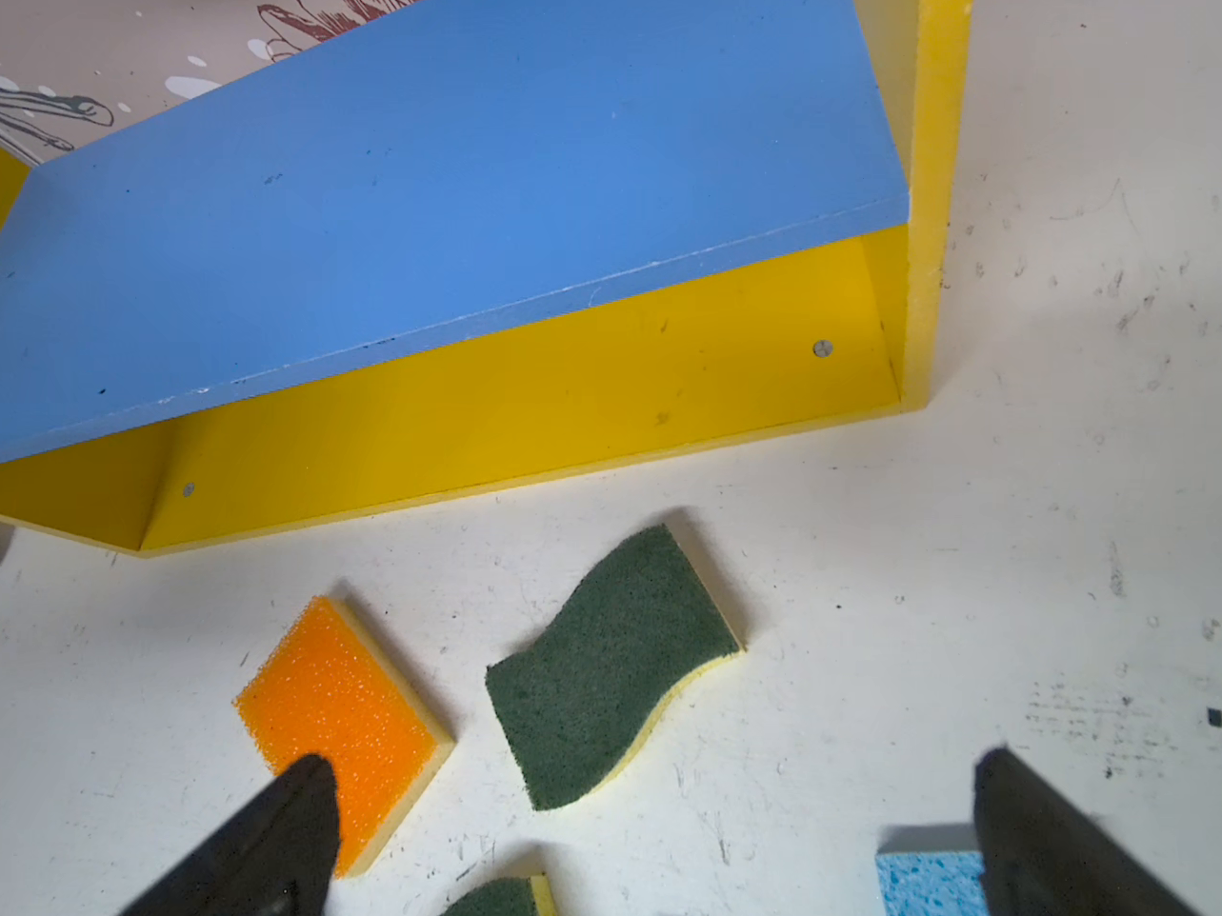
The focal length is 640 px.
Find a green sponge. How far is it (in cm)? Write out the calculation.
Position in the image: (634, 633)
Edge pixels: (514, 756), (699, 579)
Size in the image = sqrt((699 - 514)^2 + (756 - 579)^2) = 256 px
Physical size: about 11.0 cm
Distance = focal length * physical size / size in the image = 640 * 11.0 / 256 = 27.5 cm
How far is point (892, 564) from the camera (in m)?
0.288
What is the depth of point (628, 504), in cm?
34.2
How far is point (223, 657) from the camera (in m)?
0.387
